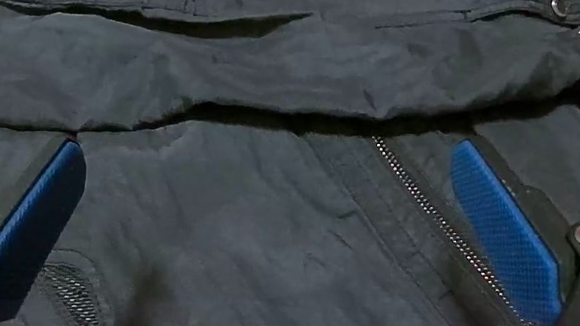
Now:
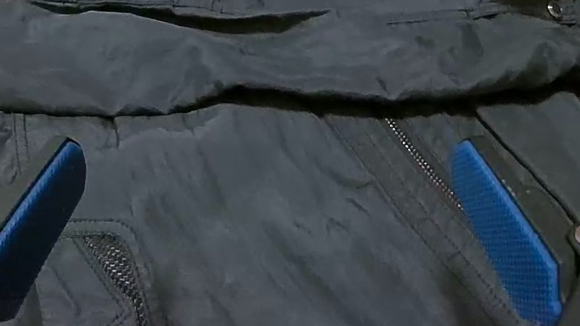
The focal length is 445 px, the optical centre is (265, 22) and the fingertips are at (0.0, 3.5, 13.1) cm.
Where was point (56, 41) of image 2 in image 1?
[20, 45]
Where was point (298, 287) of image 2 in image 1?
out of view
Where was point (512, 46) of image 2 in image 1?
[513, 52]
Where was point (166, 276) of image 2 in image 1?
[127, 312]
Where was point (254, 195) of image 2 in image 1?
[223, 223]
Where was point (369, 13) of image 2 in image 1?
[357, 14]
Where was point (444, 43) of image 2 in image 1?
[440, 50]
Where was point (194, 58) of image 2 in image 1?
[161, 67]
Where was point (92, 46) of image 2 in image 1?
[56, 52]
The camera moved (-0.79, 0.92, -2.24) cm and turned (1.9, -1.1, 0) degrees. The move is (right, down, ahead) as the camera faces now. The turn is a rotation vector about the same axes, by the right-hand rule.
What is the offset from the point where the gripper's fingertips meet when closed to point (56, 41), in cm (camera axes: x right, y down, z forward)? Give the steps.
Same point in image 1: (20, 45)
Lens distortion: too large to triangulate
Depth by eye ≈ 24.0 cm
Right of the camera ≈ -12.2 cm
Down from the camera ≈ 1.1 cm
From the fingertips = (right, down, depth) − fingertips = (-12.2, 1.1, 24.0) − (0.0, 3.5, 13.1) = (-12.2, -2.4, 10.9) cm
Between the fingers? no
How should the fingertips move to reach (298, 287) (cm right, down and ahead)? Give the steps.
Same point in image 1: out of view, so can't triangulate
Depth by eye ≈ 13.7 cm
Right of the camera ≈ 1.2 cm
Down from the camera ≈ 9.4 cm
From the fingertips = (right, down, depth) − fingertips = (1.2, 9.4, 13.7) − (0.0, 3.5, 13.1) = (1.2, 5.9, 0.6) cm
Between the fingers? no
